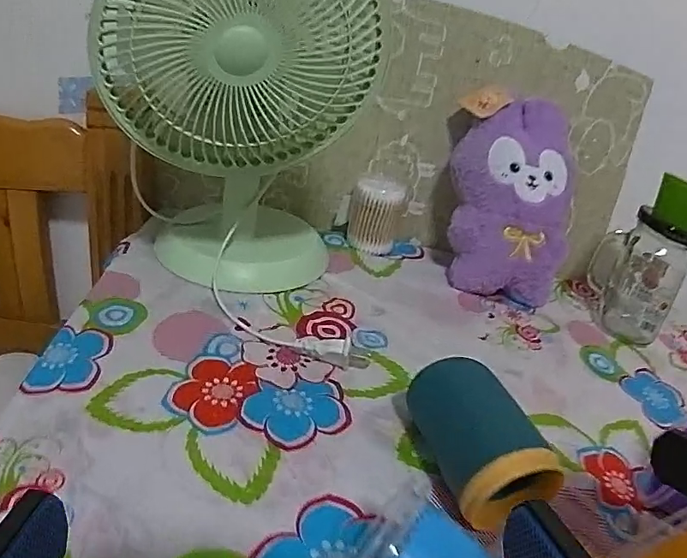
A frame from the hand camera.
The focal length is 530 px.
distance from camera to the point at (50, 553)?

Roughly 8.7 cm.

In this picture, how far from the camera is the point at (643, 208)?

Roughly 50.1 cm.

How far off is the point at (416, 17) from whoever took this picture?

Roughly 51.5 cm.

Which is nearer to us in this shot, the point at (330, 333) or the point at (439, 290)?

The point at (330, 333).

If I'm looking through this camera, how far away is the point at (235, 305)?

Roughly 44.1 cm.

